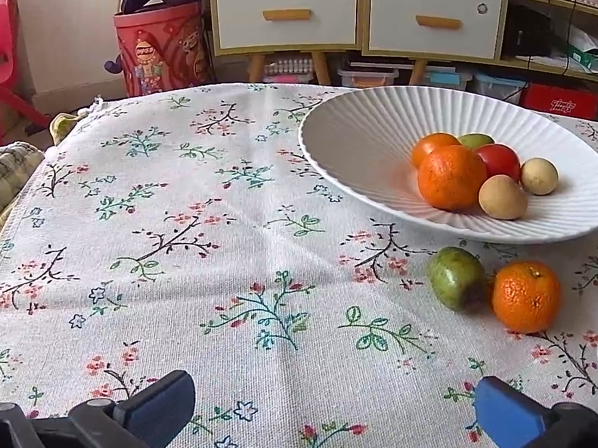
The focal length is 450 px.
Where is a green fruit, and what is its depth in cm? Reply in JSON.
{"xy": [456, 274], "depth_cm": 20.2}
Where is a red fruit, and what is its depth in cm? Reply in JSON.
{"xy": [499, 159], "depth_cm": 26.2}
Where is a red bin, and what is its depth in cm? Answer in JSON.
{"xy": [161, 43], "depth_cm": 99.0}
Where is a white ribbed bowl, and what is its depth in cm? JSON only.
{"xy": [360, 137], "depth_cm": 29.6}
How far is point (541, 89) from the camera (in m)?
1.176
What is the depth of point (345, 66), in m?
1.136
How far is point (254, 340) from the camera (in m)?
0.194
